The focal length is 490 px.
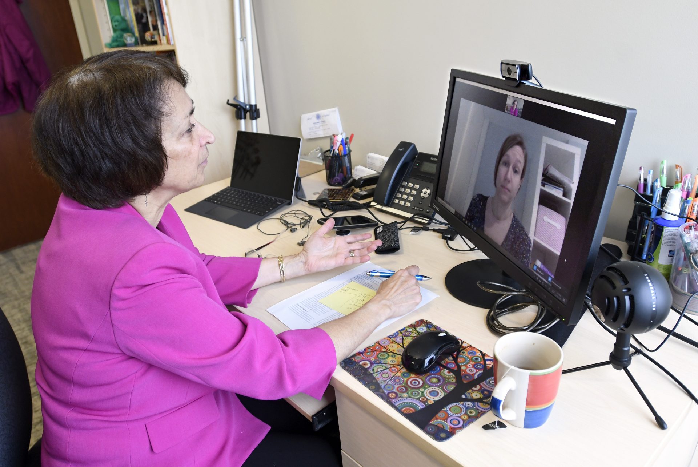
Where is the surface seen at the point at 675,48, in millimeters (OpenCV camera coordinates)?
(676, -383, 1021)

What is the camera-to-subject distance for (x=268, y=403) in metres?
1.13

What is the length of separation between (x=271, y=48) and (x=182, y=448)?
1.67 m

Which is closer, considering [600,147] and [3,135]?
[600,147]

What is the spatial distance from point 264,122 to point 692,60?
1644 millimetres

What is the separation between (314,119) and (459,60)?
2.44 ft

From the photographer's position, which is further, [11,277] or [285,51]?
[11,277]

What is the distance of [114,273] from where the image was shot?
757mm

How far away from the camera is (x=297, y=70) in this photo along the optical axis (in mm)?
2004

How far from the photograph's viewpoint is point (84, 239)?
802 mm

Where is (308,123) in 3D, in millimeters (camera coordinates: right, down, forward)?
(-168, -455, 2035)

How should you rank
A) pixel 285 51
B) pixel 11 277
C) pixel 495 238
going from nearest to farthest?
pixel 495 238 < pixel 285 51 < pixel 11 277

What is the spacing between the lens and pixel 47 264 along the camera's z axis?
2.72 ft

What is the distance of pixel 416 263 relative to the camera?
1.21 meters

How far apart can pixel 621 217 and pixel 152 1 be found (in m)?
2.09

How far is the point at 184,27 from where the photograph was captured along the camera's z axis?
6.14 ft

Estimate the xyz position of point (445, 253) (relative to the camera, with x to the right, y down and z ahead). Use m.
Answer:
(0.24, 0.05, 1.24)

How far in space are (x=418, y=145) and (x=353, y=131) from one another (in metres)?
0.33

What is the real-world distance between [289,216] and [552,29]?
885 millimetres

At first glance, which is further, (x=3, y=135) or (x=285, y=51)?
(x=3, y=135)

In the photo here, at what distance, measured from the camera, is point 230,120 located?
212 centimetres

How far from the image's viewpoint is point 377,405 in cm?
78

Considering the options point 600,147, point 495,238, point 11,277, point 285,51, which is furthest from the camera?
point 11,277
